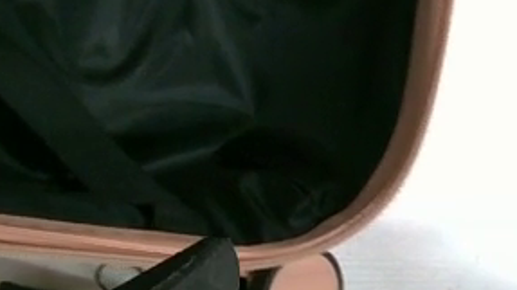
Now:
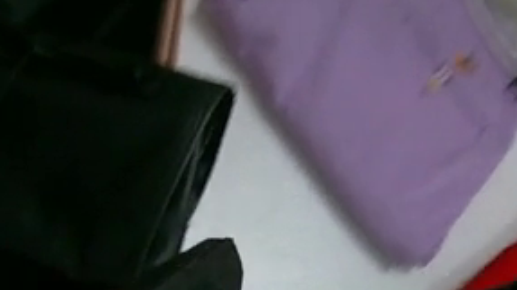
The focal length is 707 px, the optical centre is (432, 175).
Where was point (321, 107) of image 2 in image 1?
out of view
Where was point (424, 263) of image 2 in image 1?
out of view
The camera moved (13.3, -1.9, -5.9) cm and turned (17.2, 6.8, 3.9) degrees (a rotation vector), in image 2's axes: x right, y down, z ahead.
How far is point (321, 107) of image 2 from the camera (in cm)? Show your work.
In image 1: out of view, so can't triangulate
Depth ≈ 59.5 cm
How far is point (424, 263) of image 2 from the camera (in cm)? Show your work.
In image 1: out of view, so can't triangulate
Depth ≈ 62.4 cm
